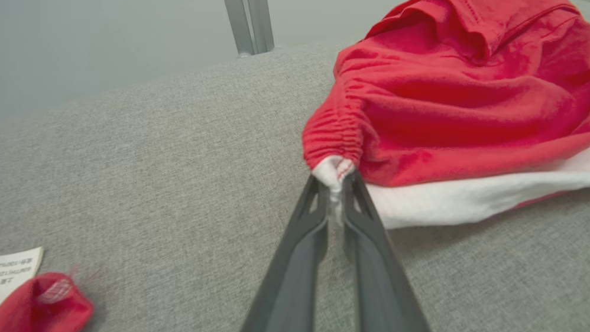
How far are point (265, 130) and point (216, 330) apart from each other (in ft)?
0.42

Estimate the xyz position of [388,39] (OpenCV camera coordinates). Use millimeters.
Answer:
(64, -87, 190)

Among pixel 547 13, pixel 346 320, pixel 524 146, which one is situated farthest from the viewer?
pixel 547 13

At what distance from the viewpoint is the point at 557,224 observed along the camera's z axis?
0.445 ft

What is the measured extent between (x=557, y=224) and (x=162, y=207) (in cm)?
21.5

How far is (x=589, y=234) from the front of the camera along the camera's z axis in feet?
0.43

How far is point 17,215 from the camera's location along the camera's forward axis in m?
0.18

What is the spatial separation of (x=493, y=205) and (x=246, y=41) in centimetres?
58.4

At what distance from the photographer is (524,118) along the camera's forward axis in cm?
14.3

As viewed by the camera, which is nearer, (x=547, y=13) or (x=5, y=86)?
(x=547, y=13)

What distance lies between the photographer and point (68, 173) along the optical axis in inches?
7.95

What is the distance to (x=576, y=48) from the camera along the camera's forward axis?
172mm

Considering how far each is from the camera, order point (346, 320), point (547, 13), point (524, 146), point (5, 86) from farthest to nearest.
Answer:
point (5, 86)
point (547, 13)
point (524, 146)
point (346, 320)

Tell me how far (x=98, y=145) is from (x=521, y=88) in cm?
28.1

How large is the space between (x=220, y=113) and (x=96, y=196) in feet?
0.32

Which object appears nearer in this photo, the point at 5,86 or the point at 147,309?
the point at 147,309

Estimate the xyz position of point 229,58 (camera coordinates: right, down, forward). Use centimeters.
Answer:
(-13.5, -22.4, 61.2)

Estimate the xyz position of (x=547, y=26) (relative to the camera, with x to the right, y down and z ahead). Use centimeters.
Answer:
(17.3, -9.6, 17.4)

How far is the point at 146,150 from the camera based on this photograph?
210 millimetres

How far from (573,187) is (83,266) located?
0.837ft

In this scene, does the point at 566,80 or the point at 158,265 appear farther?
the point at 566,80

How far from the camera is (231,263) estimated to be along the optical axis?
0.14 m

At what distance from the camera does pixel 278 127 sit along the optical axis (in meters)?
0.21
